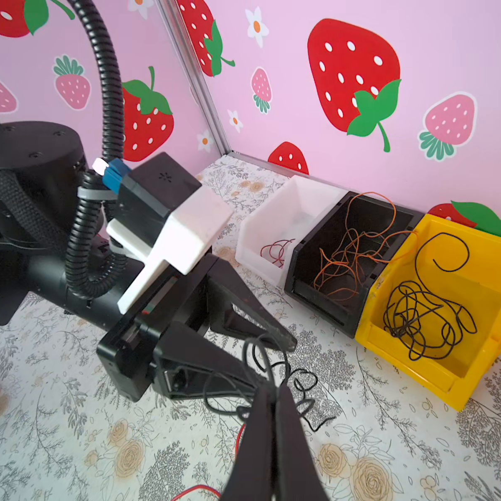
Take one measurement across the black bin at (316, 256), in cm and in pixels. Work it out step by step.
True size ≈ 18.4 cm
Edge pixels: (313, 309), (378, 198)
Size in the image = sqrt((378 - 313)^2 + (309 - 198)^2) = 129 px
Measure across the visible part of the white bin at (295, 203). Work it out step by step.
True size ≈ 18.8 cm
Edge pixels: (252, 270), (312, 180)
Size in the image = sqrt((312 - 252)^2 + (270 - 180)^2) = 108 px
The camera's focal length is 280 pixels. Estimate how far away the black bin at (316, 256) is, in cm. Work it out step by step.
Depth = focal length * true size / size in the image = 280 * 18.4 / 129 = 39.9 cm
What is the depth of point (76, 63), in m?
0.616
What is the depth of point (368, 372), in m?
0.343
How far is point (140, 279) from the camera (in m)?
0.165
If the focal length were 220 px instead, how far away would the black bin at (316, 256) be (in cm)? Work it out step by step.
Depth = focal length * true size / size in the image = 220 * 18.4 / 129 = 31.4 cm
